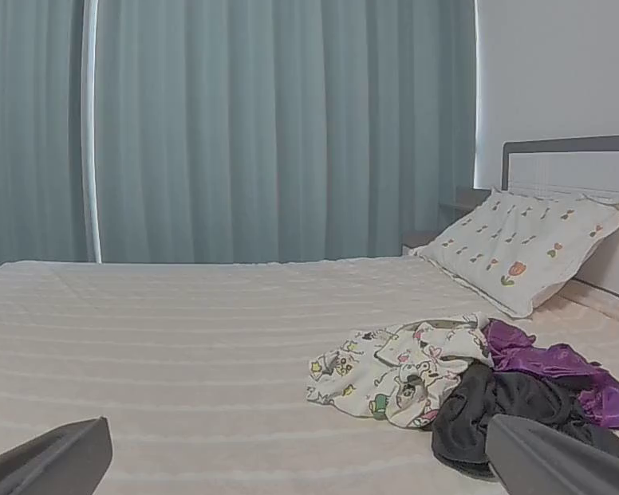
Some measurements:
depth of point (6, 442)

Somewhere near 460 millimetres.

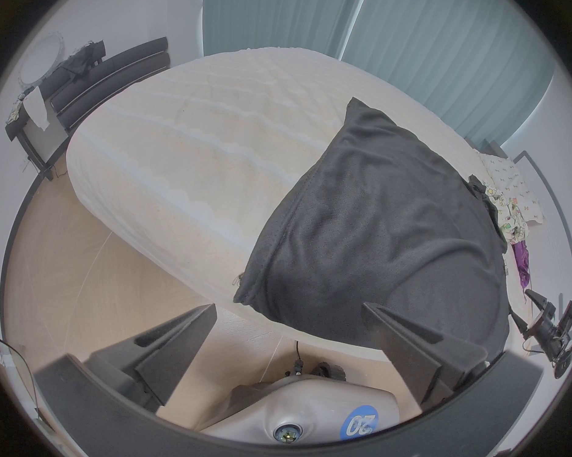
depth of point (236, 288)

Somewhere near 124 millimetres.

